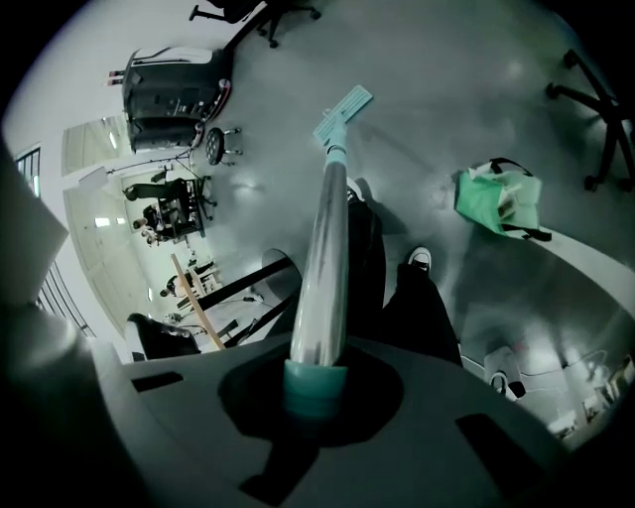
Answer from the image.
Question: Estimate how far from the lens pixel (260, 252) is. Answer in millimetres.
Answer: 1420 mm

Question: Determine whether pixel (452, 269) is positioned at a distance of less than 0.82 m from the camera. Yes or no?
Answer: Yes

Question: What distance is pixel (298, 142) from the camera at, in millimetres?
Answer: 769 mm

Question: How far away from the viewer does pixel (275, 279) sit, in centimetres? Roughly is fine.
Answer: 140 cm

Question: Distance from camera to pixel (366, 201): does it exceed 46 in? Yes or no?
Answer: No

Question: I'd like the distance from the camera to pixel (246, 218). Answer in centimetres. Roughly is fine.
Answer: 137 cm

